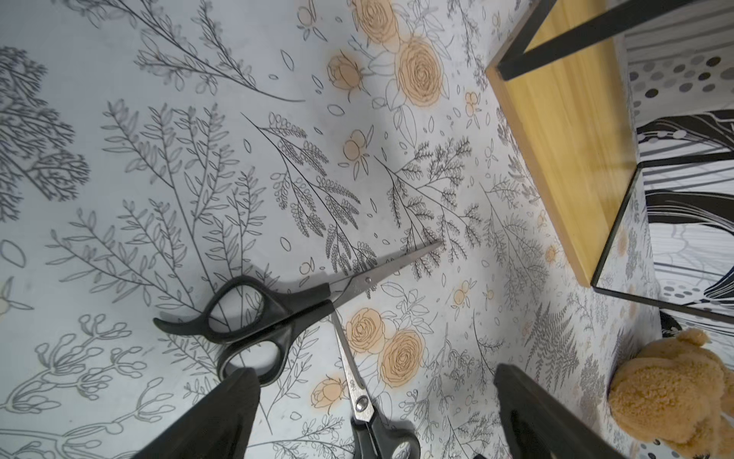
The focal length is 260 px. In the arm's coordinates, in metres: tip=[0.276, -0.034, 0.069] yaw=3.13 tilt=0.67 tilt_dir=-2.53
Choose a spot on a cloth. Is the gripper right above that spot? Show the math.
Cloth: at (276, 140)
Spot straight below the gripper: (317, 321)
Error right in the image ≈ -0.017 m
Error up in the image ≈ 0.089 m
Image right, in the arm's axes = (cos(yaw), sin(yaw)) = (cos(3.13), sin(3.13)) = (-1.000, 0.012)
Image up, in the arm's axes = (-sin(yaw), cos(yaw)) = (-0.012, -1.000)
Move = error right × image right + error up × image up = -0.017 × (-1.000, 0.012) + 0.089 × (-0.012, -1.000) = (0.016, -0.089) m
Target = tip + move = (0.276, -0.034) + (0.016, -0.089) = (0.292, -0.123) m
Distance to move = √(0.016² + (-0.089)²) = 0.090 m
Lined up (within 0.02 m)? 0.090 ≥ 0.02, so no
